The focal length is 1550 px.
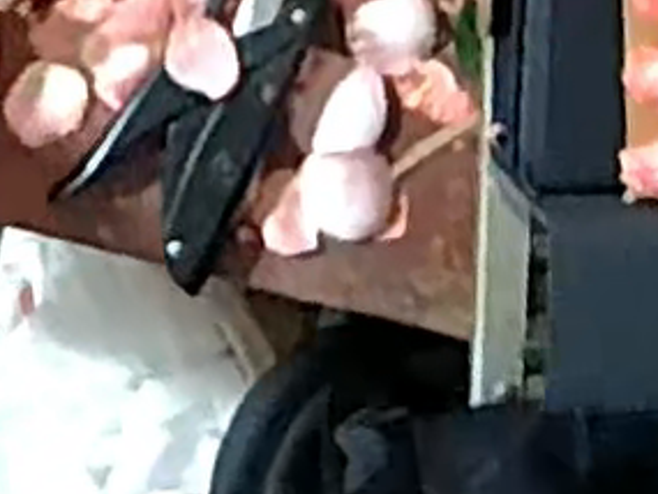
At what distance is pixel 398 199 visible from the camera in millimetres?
685

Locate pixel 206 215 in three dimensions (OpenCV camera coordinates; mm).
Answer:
(-52, -13, 668)

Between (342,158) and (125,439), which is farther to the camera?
(125,439)

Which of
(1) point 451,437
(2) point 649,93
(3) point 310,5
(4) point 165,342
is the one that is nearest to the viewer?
(2) point 649,93

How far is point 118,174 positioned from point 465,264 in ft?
0.513

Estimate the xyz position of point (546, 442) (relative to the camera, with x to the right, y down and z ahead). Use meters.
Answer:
(0.079, 0.071, 0.565)

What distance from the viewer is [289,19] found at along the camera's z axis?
2.132 feet

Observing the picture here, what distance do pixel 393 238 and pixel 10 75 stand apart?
17.8 cm

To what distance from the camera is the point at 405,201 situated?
68.5 centimetres

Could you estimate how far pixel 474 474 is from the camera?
55.5cm

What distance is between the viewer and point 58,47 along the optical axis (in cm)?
67.5

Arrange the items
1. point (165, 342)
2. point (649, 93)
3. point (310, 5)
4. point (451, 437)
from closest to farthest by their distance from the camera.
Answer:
point (649, 93)
point (451, 437)
point (310, 5)
point (165, 342)

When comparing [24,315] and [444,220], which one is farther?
[24,315]

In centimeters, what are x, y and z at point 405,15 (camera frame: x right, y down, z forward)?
(3.3, -10.1, 67.3)

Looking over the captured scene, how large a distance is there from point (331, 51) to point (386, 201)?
0.070 metres

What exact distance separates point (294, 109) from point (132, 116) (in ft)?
0.224

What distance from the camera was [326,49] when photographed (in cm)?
67.1

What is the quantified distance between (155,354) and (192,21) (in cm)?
64.5

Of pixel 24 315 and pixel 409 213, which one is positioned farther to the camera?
pixel 24 315

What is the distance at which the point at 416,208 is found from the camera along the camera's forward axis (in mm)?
687

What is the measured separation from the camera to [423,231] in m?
0.688

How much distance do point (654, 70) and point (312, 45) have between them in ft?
0.637

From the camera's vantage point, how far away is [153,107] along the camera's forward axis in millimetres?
670
